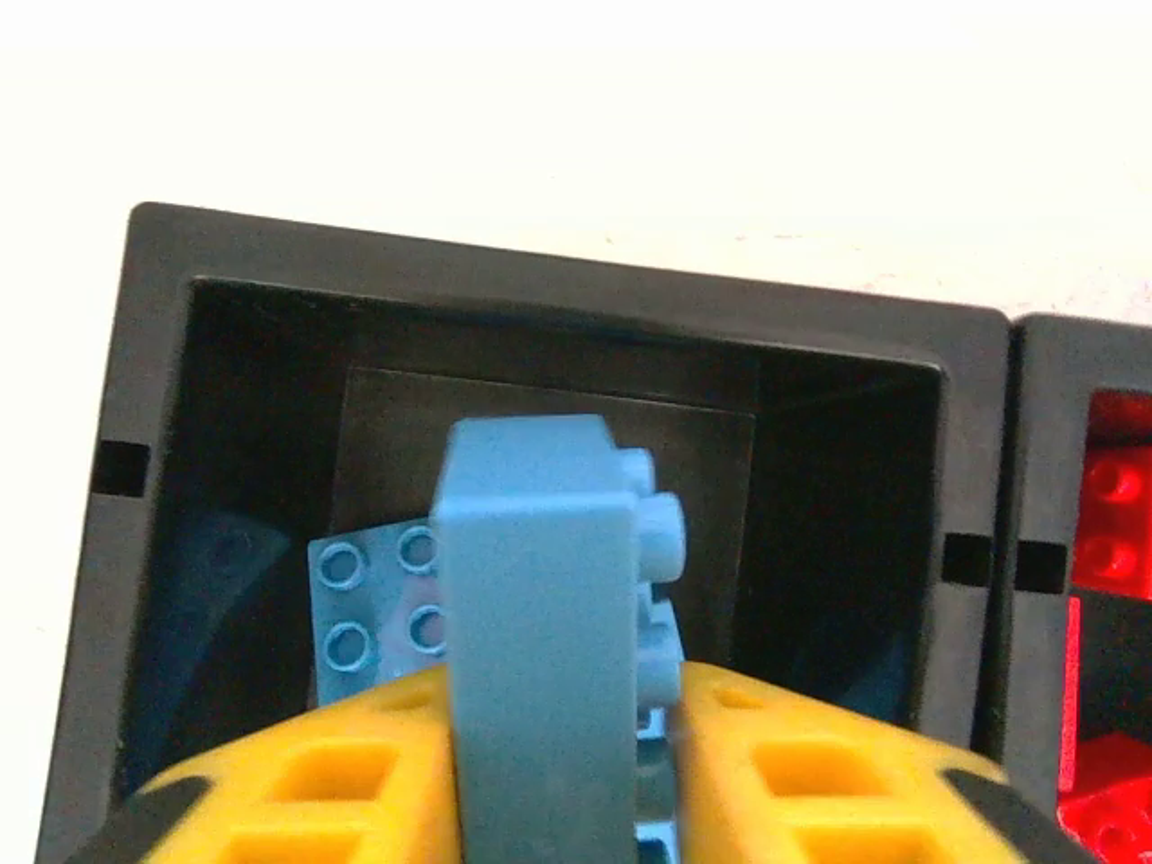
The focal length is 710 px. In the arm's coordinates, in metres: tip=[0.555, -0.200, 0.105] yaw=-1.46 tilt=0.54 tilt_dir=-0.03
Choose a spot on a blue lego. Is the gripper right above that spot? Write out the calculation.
Blue lego: pixel (540, 594)
Spot straight below the gripper: (571, 701)
Error right in the image ~ -0.005 m
Error up in the image ~ 0.018 m
Image right, in the arm's axes = (cos(yaw), sin(yaw)) = (cos(-1.46), sin(-1.46)) = (0.111, -0.994)
Image up, in the arm's axes = (-sin(yaw), cos(yaw)) = (0.994, 0.111)
Move = error right * image right + error up * image up = -0.005 * (0.111, -0.994) + 0.018 * (0.994, 0.111) = (0.017, 0.007) m
New position = tip + move = (0.555, -0.200) + (0.017, 0.007) = (0.572, -0.193) m
Length of the move = sqrt(0.017**2 + 0.007**2) = 0.018 m
Lined up (within 0.02 m)? 0.018 < 0.02, so yes
